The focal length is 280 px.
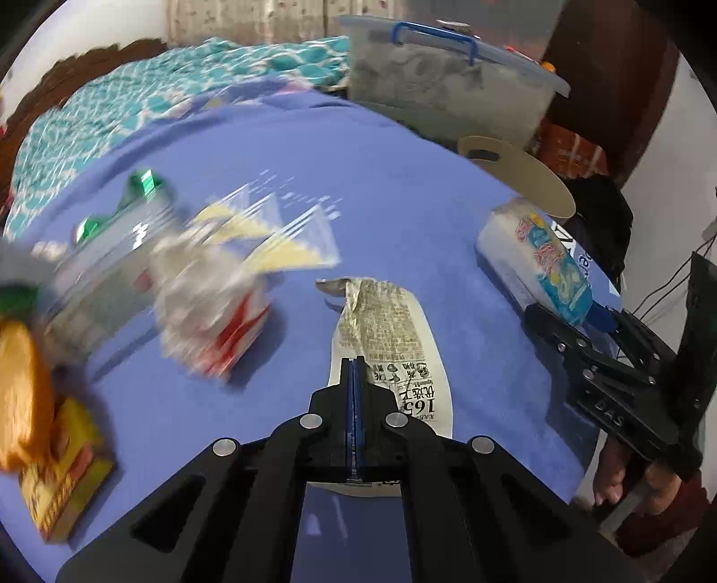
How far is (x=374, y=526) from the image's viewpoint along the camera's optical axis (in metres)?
0.104

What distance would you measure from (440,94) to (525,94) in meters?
0.160

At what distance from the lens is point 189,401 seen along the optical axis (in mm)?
130

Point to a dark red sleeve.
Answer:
(690, 498)

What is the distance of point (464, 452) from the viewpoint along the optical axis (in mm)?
65

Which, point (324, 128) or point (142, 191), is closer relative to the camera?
point (142, 191)

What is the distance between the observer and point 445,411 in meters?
0.129

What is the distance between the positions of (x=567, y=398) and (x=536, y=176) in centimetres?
42.4

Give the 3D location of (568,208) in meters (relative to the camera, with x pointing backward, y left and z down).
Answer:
(-0.315, -0.339, -0.147)

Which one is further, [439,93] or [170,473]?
[439,93]

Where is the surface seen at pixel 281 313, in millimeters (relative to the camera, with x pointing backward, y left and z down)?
(-164, 43, 7)

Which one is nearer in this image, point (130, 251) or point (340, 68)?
point (130, 251)

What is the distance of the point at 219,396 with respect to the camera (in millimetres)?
134

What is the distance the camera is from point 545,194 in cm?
37.5

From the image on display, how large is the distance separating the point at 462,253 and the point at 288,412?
0.168 m

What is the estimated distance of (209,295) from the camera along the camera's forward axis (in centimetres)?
12.2

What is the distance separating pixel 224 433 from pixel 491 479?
0.421 ft

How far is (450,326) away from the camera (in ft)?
0.548
